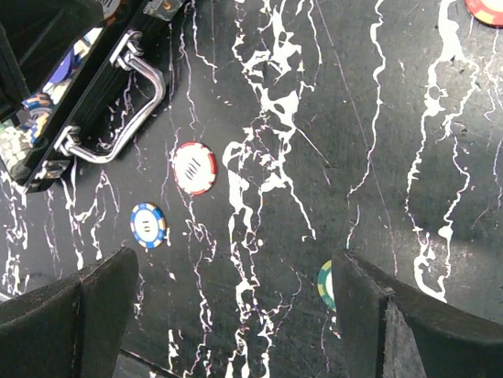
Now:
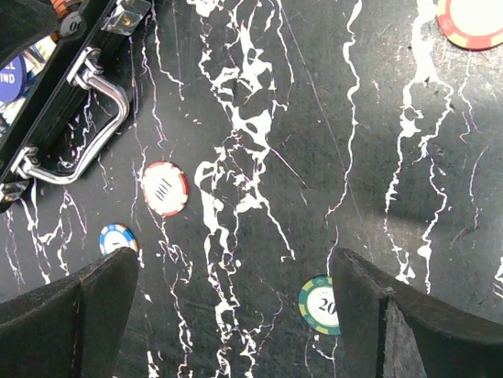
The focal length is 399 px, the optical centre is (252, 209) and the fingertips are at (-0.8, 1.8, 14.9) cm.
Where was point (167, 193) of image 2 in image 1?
[196, 172]
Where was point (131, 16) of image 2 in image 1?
[171, 1]
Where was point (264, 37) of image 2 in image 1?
[295, 20]
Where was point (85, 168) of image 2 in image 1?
[121, 148]
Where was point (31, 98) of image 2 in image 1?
[76, 79]
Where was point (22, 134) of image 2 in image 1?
[66, 113]
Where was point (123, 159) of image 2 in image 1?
[157, 140]
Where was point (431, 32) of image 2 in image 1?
[457, 11]
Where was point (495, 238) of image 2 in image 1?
out of view
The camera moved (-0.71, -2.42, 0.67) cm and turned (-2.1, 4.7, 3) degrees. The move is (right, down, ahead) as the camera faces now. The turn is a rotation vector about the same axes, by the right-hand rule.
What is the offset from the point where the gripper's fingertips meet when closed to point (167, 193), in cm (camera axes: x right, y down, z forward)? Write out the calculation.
In image 1: (196, 172)
Lens distortion: small
With the camera's turn undone = (196, 172) rotated by (2.1, -4.7, -3) degrees = (160, 160)
Shift in y = 160 - 193 = -33 px
Pixels from centre = 160 - 209 = -49 px
Depth = (focal length · move down - pixels from centre · move ahead) / shift = (399 · (-2.42) - (-49) · 0.67) / (-33) = (-965.58 - (-32.83)) / (-33) = -932.75 / (-33) = 28.3 cm
Right of the camera = (x - centre x) · depth / focal length = (167 - 252) · 28.3 / 399 = -6.0 cm
Down from the camera = (y - centre y) · depth / focal length = (193 - 209) · 28.3 / 399 = -1.1 cm
Offset = (right, down, depth) - fingertips = (-6.0, -1.1, 28.3) - (-0.8, 1.8, 14.9) = (-5.2, -2.9, 13.4) cm
Between the fingers? no
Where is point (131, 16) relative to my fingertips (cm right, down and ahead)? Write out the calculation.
In image 1: (171, 1)
Lens distortion: small
With the camera's turn undone = (171, 1) rotated by (2.1, -4.7, -3) degrees = (123, -17)
Shift in y = -17 - 16 = -33 px
Pixels from centre = -17 - 209 = -226 px
Depth = (focal length · move down - pixels from centre · move ahead) / shift = (399 · (-2.42) - (-226) · 0.67) / (-33) = (-965.58 - (-151.42)) / (-33) = -814.16 / (-33) = 24.7 cm
Right of the camera = (x - centre x) · depth / focal length = (131 - 252) · 24.7 / 399 = -7.5 cm
Down from the camera = (y - centre y) · depth / focal length = (16 - 209) · 24.7 / 399 = -11.9 cm
Offset = (right, down, depth) - fingertips = (-7.5, -11.9, 24.7) - (-0.8, 1.8, 14.9) = (-6.7, -13.7, 9.8) cm
Between the fingers? no
